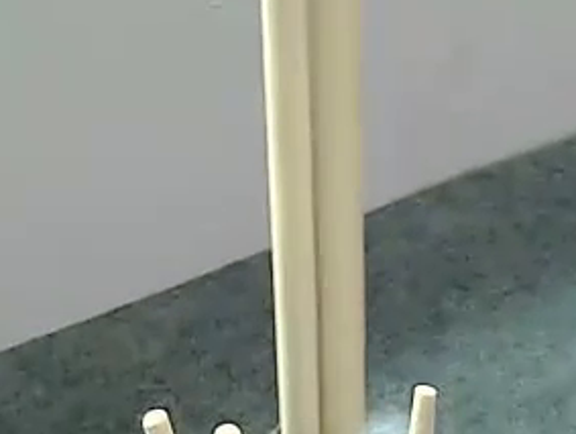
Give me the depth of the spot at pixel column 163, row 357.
It's roughly 468 mm from the lens.
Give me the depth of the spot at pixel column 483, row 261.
It's roughly 527 mm from the lens.
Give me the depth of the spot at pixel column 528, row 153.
It's roughly 605 mm from the lens.
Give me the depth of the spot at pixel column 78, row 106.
It's roughly 412 mm from the lens.
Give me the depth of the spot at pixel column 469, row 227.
It's roughly 550 mm from the lens.
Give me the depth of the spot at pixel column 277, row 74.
It's roughly 114 mm from the lens.
